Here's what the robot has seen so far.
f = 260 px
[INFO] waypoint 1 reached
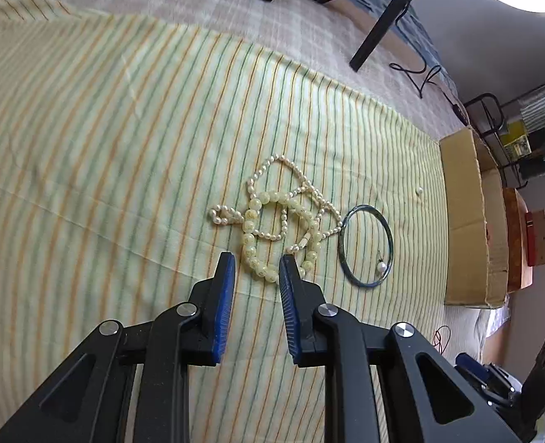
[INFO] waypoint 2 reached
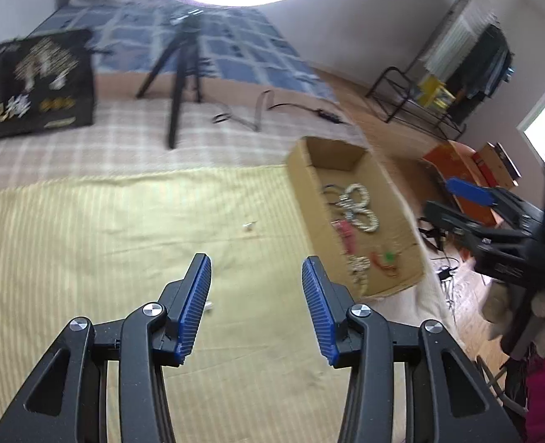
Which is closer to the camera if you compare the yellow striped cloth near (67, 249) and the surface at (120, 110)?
For the yellow striped cloth near (67, 249) versus the surface at (120, 110), closer to the camera is the yellow striped cloth near (67, 249).
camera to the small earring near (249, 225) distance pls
In this image, the depth of the small earring near (249, 225) is roughly 33 cm.
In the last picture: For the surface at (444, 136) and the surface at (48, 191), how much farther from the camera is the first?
Relative to the camera, the surface at (444, 136) is deeper than the surface at (48, 191) by 232 cm.
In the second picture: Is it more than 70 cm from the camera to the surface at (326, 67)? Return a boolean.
True
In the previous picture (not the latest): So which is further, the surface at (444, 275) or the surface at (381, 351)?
Ranking the surface at (444, 275) and the surface at (381, 351) by depth, the farther comes out as the surface at (444, 275).
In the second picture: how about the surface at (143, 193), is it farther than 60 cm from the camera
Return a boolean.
False
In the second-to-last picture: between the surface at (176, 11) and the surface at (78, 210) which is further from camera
Measured from the camera, the farther of the surface at (176, 11) and the surface at (78, 210) is the surface at (176, 11).
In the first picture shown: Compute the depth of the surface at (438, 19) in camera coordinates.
The camera is separated from the surface at (438, 19) by 98 cm.
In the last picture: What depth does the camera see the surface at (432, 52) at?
The surface at (432, 52) has a depth from the camera of 129 cm.
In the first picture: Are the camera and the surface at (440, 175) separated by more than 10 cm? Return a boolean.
True
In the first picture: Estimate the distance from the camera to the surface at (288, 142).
Judging by eye, the surface at (288, 142) is 18 cm from the camera.
